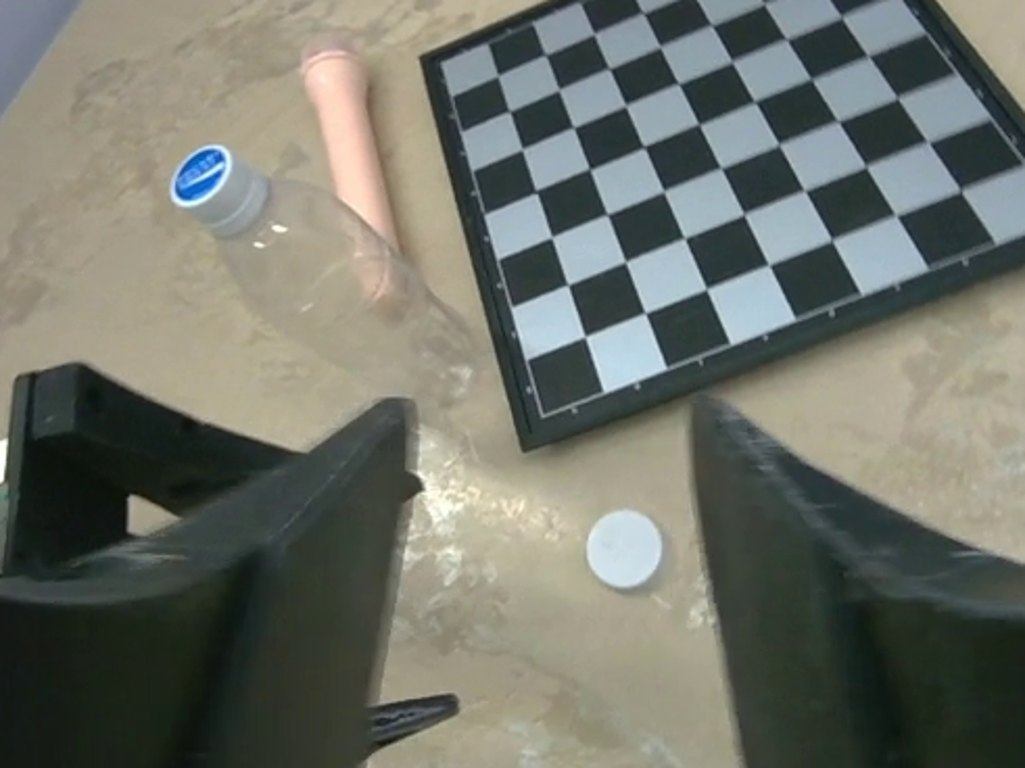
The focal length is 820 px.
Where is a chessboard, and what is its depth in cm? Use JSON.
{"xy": [740, 151], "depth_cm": 47.8}
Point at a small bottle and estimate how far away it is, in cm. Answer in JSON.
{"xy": [318, 276], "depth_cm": 35.4}
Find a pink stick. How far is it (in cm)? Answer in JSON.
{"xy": [332, 67], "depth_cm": 58.2}
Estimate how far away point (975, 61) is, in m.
0.460
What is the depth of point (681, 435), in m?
0.434
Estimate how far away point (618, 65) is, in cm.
53.5
